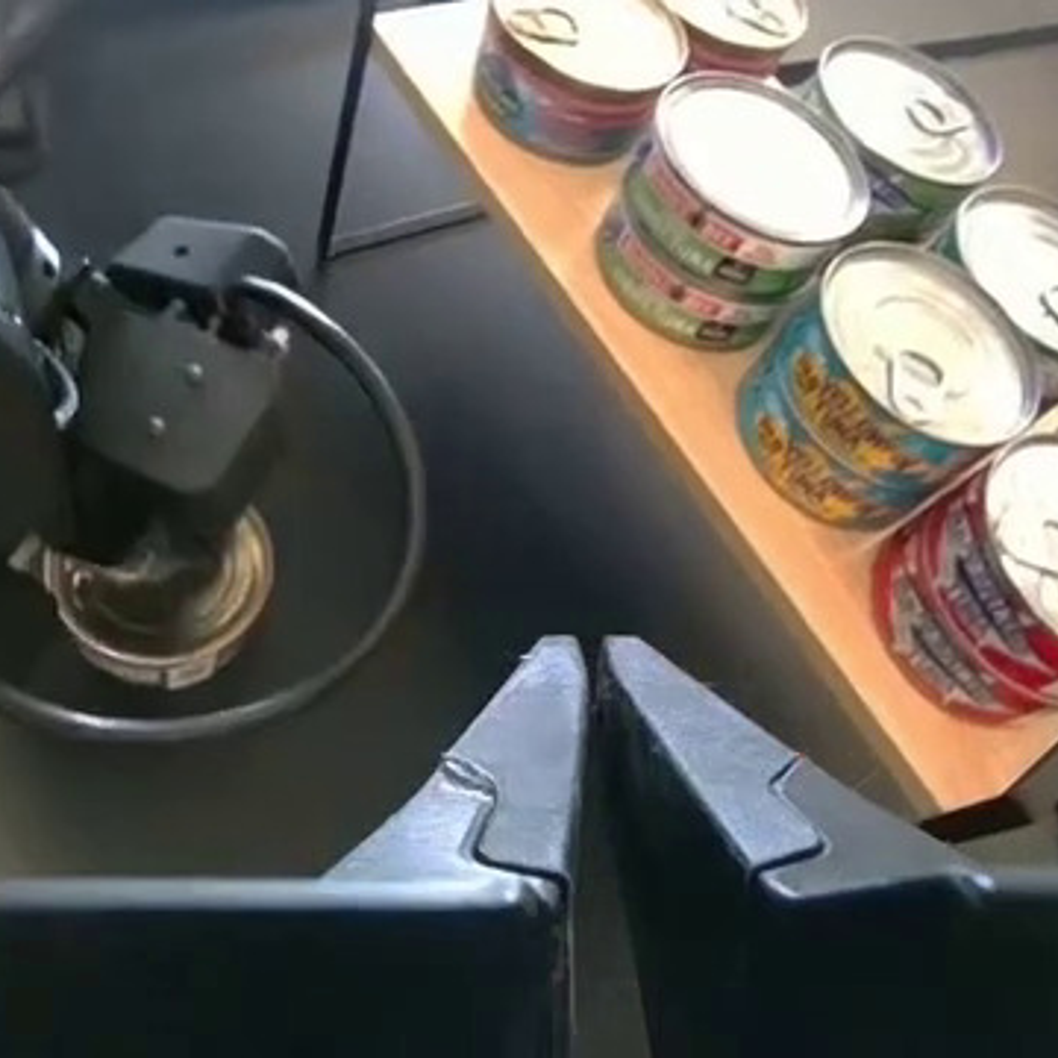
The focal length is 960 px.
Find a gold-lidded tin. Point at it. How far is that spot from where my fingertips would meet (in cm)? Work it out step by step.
Where the fingertips would meet: pixel (613, 691), depth: about 10.9 cm
Gold-lidded tin: pixel (747, 180), depth: about 33.6 cm
Ahead = object depth - fingertip depth = 33.6 - 10.9 = 22.7 cm
Right of the fingertips: about 6.9 cm
Down from the fingertips: about -14.1 cm
Total distance = sqrt(ahead^2 + right^2 + down^2) = sqrt(22.7^2 + 6.9^2 + (-14.1)^2) = 27.6 cm
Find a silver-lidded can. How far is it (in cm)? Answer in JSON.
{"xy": [1035, 251], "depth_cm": 36.9}
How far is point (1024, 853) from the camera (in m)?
0.489
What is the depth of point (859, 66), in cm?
40.0
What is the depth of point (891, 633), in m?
0.331
